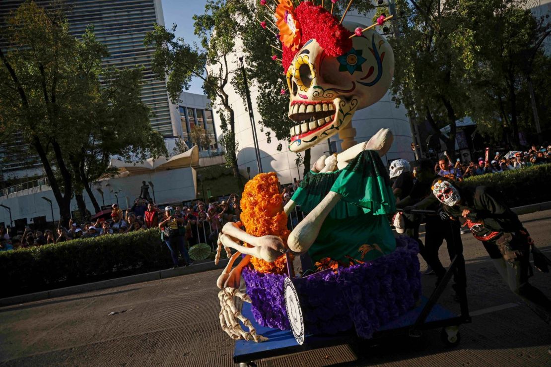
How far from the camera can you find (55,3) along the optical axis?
65.9 ft

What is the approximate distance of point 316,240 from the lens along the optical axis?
3.79 metres

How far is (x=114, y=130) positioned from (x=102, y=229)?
421 inches

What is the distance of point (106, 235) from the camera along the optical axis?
11828 millimetres

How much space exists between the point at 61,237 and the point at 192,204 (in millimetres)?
5911

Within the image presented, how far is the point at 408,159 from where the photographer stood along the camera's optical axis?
31.5 meters

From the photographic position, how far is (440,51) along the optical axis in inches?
643

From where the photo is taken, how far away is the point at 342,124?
3.99 m

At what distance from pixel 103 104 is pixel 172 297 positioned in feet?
51.5

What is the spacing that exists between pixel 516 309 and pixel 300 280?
252cm

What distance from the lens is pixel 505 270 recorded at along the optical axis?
11.9ft

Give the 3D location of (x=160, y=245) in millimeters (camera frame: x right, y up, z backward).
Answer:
(-2913, -1560, -11805)

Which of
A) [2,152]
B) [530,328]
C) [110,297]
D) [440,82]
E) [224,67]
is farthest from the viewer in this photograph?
[224,67]

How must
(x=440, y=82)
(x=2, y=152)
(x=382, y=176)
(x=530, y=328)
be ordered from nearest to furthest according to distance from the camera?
(x=382, y=176) < (x=530, y=328) < (x=440, y=82) < (x=2, y=152)

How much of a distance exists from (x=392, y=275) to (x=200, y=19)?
1816cm

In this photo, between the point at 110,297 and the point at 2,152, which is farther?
the point at 2,152

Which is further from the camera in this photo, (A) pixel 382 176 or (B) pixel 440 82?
(B) pixel 440 82

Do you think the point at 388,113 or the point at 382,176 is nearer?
the point at 382,176

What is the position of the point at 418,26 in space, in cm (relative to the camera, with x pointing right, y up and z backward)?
(539, 596, -1767)

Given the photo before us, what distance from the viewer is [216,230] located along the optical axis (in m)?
12.7

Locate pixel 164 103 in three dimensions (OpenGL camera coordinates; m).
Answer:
(-12.31, 8.80, -51.66)

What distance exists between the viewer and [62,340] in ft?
20.1

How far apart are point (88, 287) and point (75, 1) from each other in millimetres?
47510
